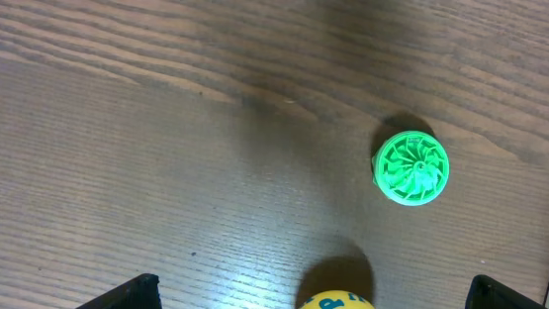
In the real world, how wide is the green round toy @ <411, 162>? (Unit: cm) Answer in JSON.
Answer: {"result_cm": 5.2}
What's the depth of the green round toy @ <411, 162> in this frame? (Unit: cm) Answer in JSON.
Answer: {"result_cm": 22.1}
